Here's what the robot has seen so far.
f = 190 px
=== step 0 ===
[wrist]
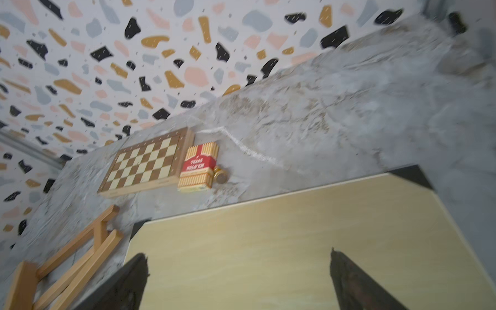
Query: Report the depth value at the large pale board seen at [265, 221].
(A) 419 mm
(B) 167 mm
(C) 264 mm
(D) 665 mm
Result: C
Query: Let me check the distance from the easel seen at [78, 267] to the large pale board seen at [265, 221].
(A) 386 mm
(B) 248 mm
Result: A
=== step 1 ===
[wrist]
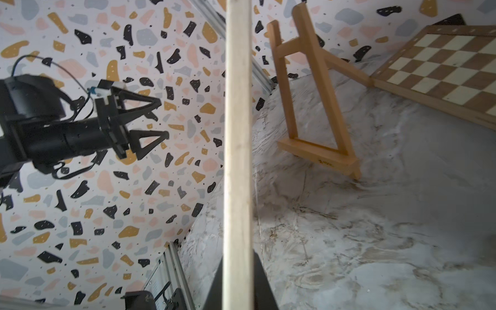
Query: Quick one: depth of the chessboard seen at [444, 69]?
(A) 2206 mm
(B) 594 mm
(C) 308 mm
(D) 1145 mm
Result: C
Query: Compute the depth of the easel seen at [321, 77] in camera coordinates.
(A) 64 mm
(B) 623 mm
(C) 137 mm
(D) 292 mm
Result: D
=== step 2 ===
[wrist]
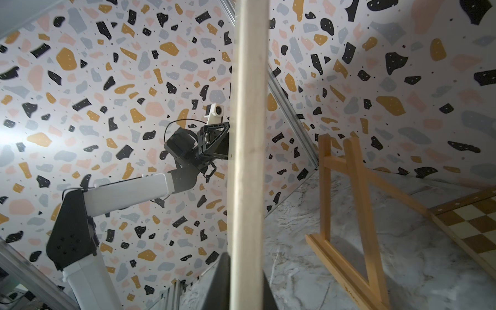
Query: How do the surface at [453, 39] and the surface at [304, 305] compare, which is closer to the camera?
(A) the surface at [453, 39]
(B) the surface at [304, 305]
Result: A
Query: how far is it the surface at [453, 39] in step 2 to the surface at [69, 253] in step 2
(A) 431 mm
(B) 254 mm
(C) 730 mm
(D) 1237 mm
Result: C
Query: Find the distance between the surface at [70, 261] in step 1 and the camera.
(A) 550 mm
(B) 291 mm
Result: A
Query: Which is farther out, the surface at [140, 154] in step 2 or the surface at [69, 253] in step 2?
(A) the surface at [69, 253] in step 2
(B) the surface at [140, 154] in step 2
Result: B
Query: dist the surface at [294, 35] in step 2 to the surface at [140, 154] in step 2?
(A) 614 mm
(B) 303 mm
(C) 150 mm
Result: A
